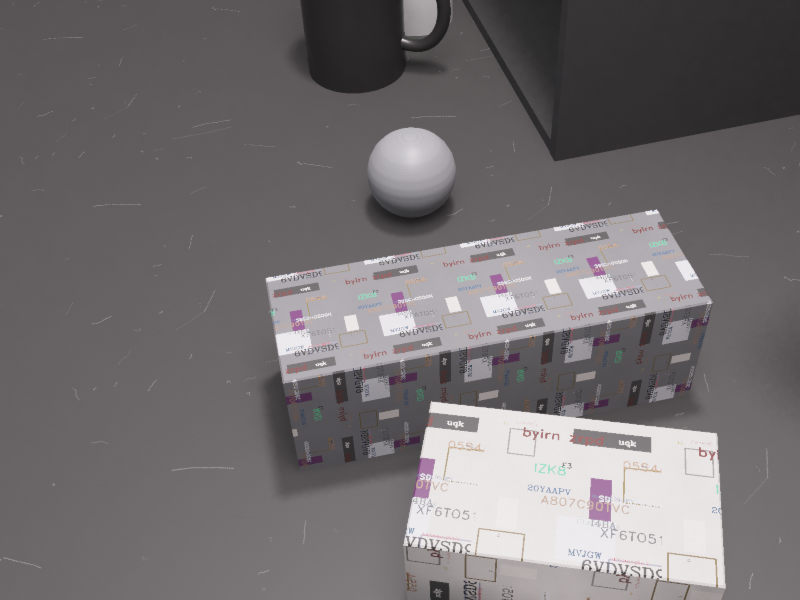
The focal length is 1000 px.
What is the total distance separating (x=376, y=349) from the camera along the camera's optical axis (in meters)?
0.47

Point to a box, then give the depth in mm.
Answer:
(562, 510), 422 mm

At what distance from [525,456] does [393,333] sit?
89 millimetres

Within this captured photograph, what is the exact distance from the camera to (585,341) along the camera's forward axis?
489 millimetres

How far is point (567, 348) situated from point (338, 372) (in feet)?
0.37

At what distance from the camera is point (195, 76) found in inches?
30.55

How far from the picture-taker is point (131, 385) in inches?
22.11

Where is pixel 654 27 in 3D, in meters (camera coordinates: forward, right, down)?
(0.627, 0.159, -0.171)

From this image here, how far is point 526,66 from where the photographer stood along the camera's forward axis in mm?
749

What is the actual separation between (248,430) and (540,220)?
0.774 ft

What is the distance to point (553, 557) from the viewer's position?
1.334ft

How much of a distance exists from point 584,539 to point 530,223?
0.898 ft

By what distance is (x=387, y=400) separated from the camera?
19.26 inches

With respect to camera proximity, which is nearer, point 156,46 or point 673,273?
point 673,273

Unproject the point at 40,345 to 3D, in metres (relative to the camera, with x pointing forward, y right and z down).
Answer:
(0.586, -0.211, 0.027)

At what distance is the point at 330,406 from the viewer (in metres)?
0.48

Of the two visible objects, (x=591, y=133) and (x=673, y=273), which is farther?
(x=591, y=133)

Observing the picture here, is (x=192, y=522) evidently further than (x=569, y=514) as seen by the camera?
Yes
